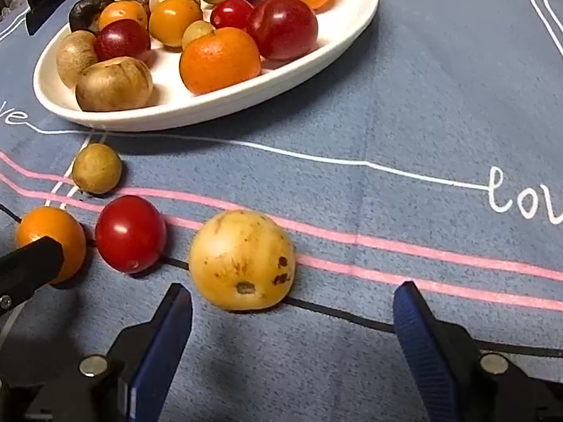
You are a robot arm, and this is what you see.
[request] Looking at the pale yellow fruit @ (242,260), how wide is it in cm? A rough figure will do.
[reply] Probably around 4 cm.
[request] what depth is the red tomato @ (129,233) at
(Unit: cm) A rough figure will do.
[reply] 14 cm.
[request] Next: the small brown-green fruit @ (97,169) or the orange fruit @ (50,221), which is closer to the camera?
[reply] That's the orange fruit.
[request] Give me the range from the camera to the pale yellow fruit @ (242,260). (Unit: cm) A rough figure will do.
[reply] About 12 cm from the camera.
